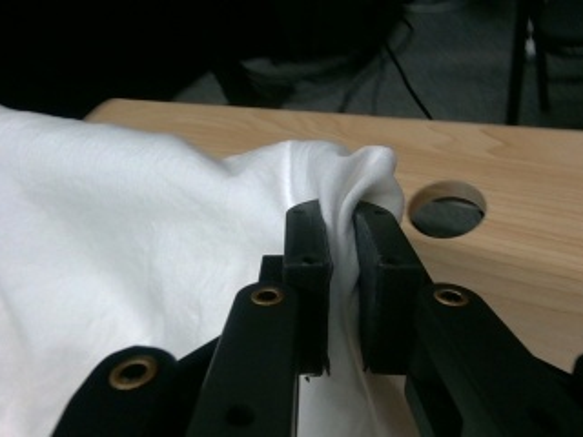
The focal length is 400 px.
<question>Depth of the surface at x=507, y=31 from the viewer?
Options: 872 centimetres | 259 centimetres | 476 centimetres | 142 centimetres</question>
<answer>142 centimetres</answer>
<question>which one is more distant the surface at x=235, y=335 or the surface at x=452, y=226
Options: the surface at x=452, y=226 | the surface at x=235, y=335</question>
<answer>the surface at x=452, y=226</answer>
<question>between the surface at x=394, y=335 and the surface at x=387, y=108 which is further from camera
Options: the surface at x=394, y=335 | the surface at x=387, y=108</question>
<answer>the surface at x=387, y=108</answer>
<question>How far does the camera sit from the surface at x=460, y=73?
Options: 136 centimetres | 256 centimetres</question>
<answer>136 centimetres</answer>
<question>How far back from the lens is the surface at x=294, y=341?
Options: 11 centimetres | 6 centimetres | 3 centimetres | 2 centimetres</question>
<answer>6 centimetres</answer>
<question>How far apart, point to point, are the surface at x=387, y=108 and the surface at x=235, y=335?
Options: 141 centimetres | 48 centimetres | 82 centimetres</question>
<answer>141 centimetres</answer>
